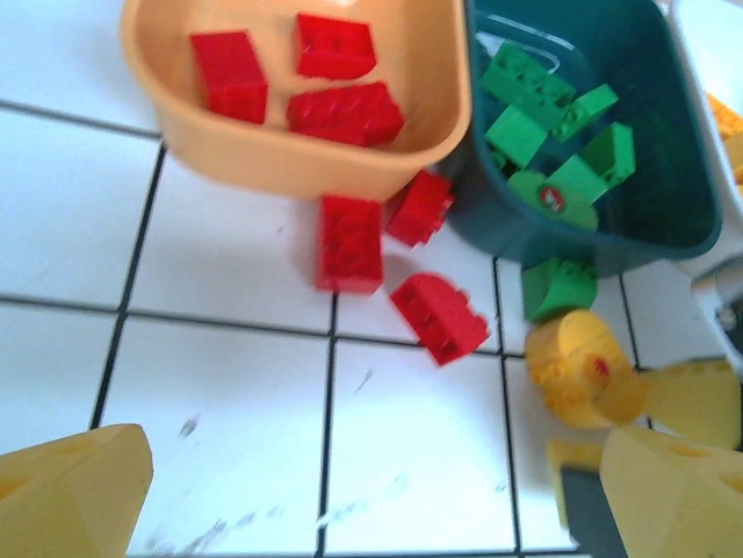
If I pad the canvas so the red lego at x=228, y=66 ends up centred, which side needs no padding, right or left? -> right
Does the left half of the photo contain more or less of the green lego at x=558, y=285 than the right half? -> less
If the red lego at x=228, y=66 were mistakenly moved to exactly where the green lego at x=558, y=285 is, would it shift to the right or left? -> right
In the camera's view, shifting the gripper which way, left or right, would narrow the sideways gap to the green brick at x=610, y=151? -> right
